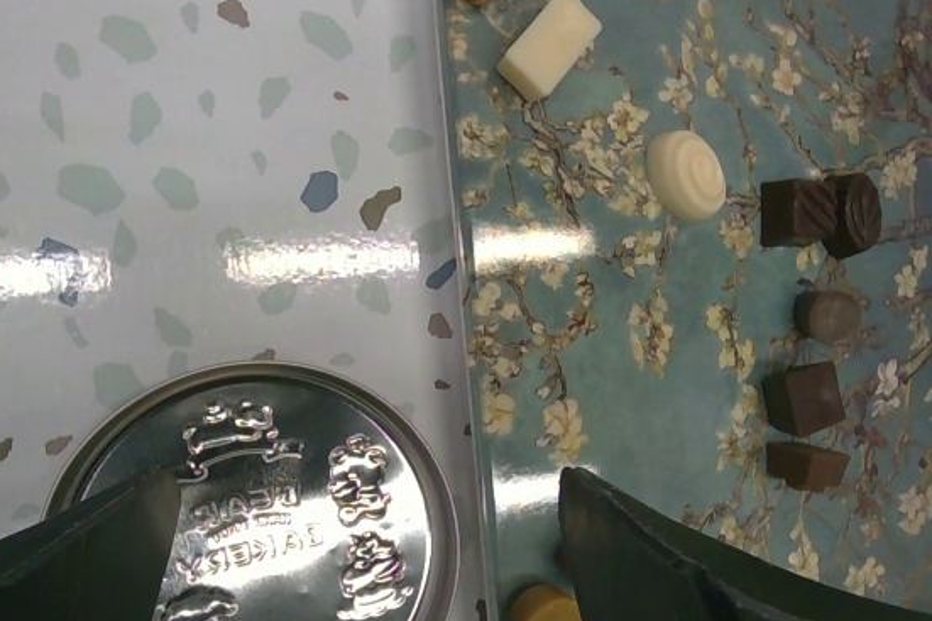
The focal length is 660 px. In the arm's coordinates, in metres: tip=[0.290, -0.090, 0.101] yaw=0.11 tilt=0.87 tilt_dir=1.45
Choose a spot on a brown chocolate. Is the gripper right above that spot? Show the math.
Brown chocolate: pixel (802, 395)
Spot straight below the gripper: (309, 440)
Error right in the picture ~ 0.199 m
Error up in the picture ~ 0.015 m
Picture right, in the arm's axes = (cos(yaw), sin(yaw)) = (cos(0.11), sin(0.11)) = (0.994, 0.110)
Picture up, in the arm's axes = (-sin(yaw), cos(yaw)) = (-0.110, 0.994)
Move = error right * picture right + error up * picture up = 0.199 * (0.994, 0.110) + 0.015 * (-0.110, 0.994) = (0.196, 0.037) m
Target = tip + move = (0.290, -0.090) + (0.196, 0.037) = (0.486, -0.053) m
Length of the move = sqrt(0.196**2 + 0.037**2) = 0.199 m
Lined up (within 0.02 m)? 0.199 >= 0.02, so no
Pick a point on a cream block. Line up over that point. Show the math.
Cream block: pixel (553, 43)
Spot straight below the gripper: (309, 440)
Error right in the picture ~ 0.083 m
Error up in the picture ~ 0.142 m
Picture right, in the arm's axes = (cos(yaw), sin(yaw)) = (cos(0.11), sin(0.11)) = (0.994, 0.110)
Picture up, in the arm's axes = (-sin(yaw), cos(yaw)) = (-0.110, 0.994)
Move = error right * picture right + error up * picture up = 0.083 * (0.994, 0.110) + 0.142 * (-0.110, 0.994) = (0.067, 0.150) m
Target = tip + move = (0.290, -0.090) + (0.067, 0.150) = (0.357, 0.060) m
Length of the move = sqrt(0.067**2 + 0.150**2) = 0.164 m
Lined up already (within 0.02 m)? 0.164 >= 0.02, so no
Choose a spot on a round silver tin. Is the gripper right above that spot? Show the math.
Round silver tin: pixel (310, 581)
Spot straight below the gripper: (309, 440)
Error right in the picture ~ 0.000 m
Error up in the picture ~ -0.050 m
Picture right, in the arm's axes = (cos(yaw), sin(yaw)) = (cos(0.11), sin(0.11)) = (0.994, 0.110)
Picture up, in the arm's axes = (-sin(yaw), cos(yaw)) = (-0.110, 0.994)
Move = error right * picture right + error up * picture up = 0.000 * (0.994, 0.110) + (-0.050) * (-0.110, 0.994) = (0.006, -0.050) m
Target = tip + move = (0.290, -0.090) + (0.006, -0.050) = (0.296, -0.140) m
Length of the move = sqrt(0.006**2 + (-0.050)**2) = 0.050 m
Lined up (within 0.02 m)? 0.050 >= 0.02, so no
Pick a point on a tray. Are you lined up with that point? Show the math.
Tray: pixel (630, 332)
Spot straight below the gripper: (309, 440)
Error right in the picture ~ 0.127 m
Error up in the picture ~ 0.040 m
Picture right, in the arm's axes = (cos(yaw), sin(yaw)) = (cos(0.11), sin(0.11)) = (0.994, 0.110)
Picture up, in the arm's axes = (-sin(yaw), cos(yaw)) = (-0.110, 0.994)
Move = error right * picture right + error up * picture up = 0.127 * (0.994, 0.110) + 0.040 * (-0.110, 0.994) = (0.122, 0.054) m
Target = tip + move = (0.290, -0.090) + (0.122, 0.054) = (0.412, -0.036) m
Length of the move = sqrt(0.122**2 + 0.054**2) = 0.133 m
Lined up (within 0.02 m)? 0.133 >= 0.02, so no
